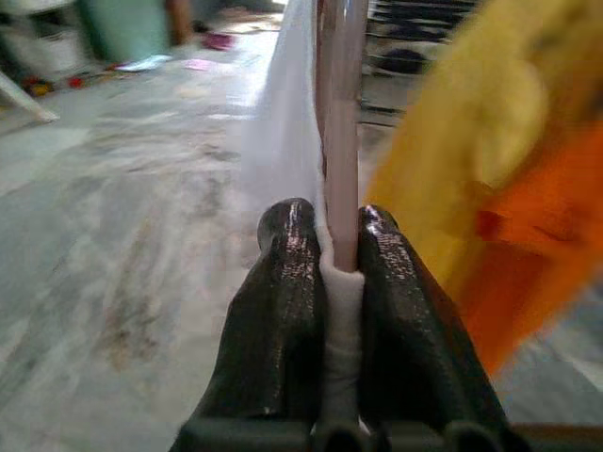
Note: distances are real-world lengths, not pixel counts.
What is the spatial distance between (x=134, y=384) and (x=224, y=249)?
401 mm

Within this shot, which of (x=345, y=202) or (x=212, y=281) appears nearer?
(x=345, y=202)

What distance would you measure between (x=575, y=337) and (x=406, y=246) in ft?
3.489

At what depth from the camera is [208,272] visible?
1003 millimetres

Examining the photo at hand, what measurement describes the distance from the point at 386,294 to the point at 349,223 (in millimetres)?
18

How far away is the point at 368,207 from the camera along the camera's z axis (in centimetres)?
8.1

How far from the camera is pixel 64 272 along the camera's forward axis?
3.264ft

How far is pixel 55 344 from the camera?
2.809ft

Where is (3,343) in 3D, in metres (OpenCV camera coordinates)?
(-0.674, 0.273, 0.857)

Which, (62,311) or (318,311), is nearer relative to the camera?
(318,311)

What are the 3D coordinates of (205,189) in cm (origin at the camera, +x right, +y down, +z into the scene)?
(-31.7, -10.6, 125.2)

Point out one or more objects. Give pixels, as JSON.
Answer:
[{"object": "pale pink hanger", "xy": [339, 141]}]

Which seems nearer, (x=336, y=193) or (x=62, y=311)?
(x=336, y=193)

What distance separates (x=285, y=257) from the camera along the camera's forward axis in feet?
0.220

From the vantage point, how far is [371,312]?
63 millimetres

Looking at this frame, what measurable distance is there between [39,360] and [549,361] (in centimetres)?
113.3

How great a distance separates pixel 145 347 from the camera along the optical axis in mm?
851

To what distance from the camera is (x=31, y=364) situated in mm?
824
